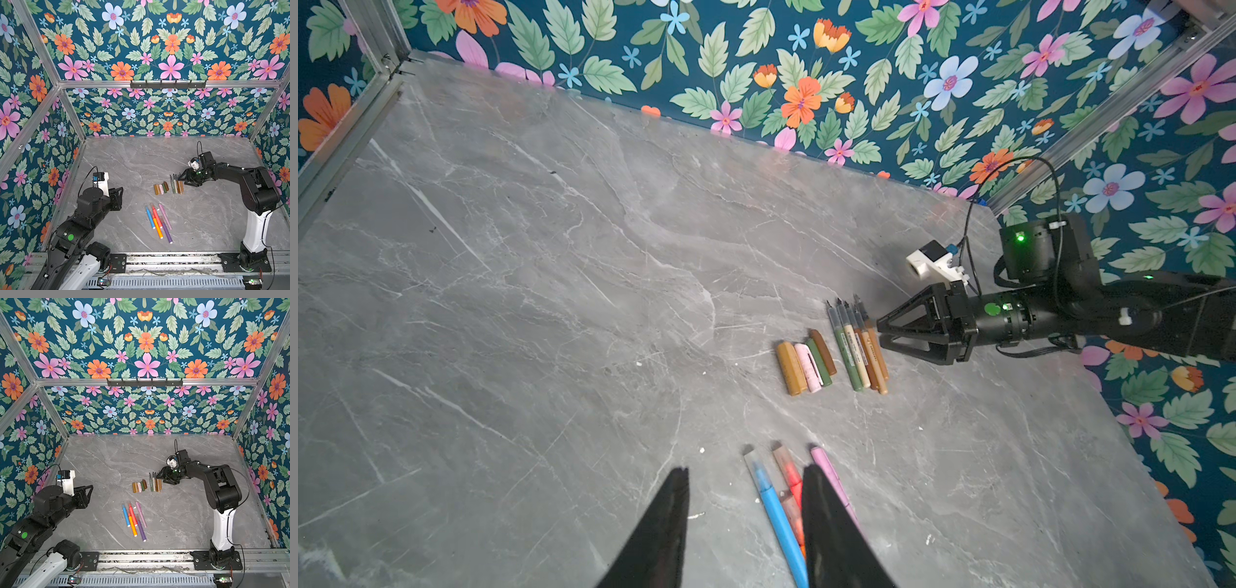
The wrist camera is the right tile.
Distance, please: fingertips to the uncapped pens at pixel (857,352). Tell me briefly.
That's about 375 mm.
